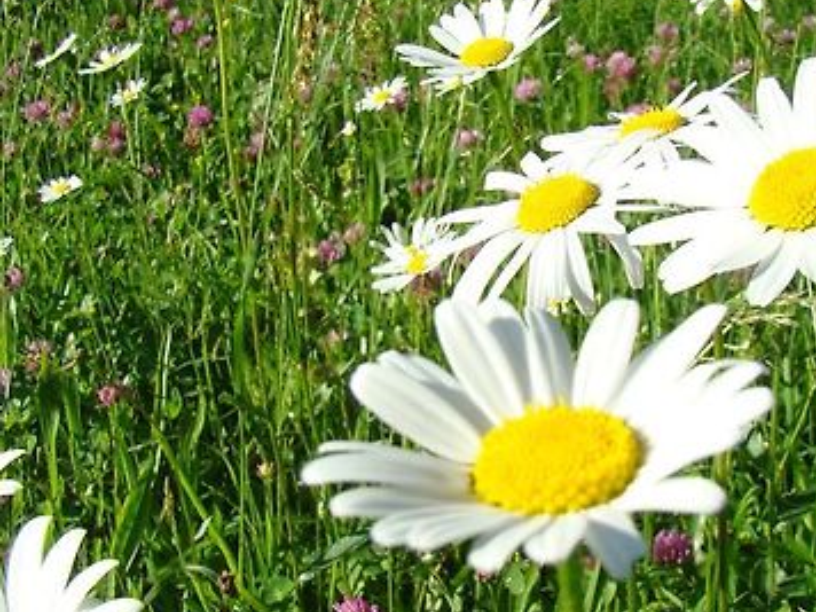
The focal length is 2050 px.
The depth of the yellow disc floret at (555, 459) is twenty-one centimetres.
The yellow disc floret at (555, 459) and the point at (528, 214) sit about eleven centimetres from each other.
The distance between the camera and the white daisy flower at (539, 434) comes out to twenty-two centimetres.
The direct distance between the point at (762, 223) and the white daisy flower at (539, 434) works out to six centimetres.
A straight line from the point at (512, 232) to the point at (640, 409) would be nine centimetres long.
